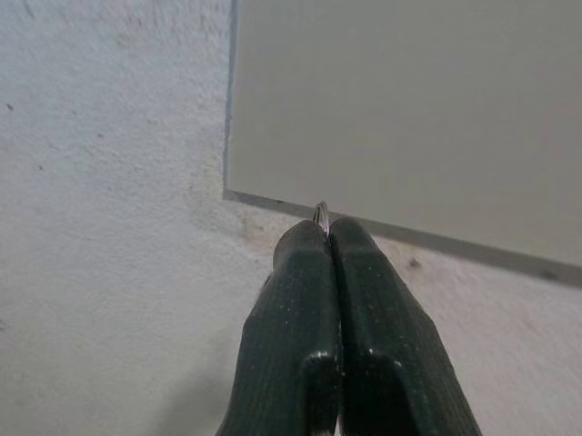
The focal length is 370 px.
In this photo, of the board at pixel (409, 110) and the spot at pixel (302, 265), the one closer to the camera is the spot at pixel (302, 265).
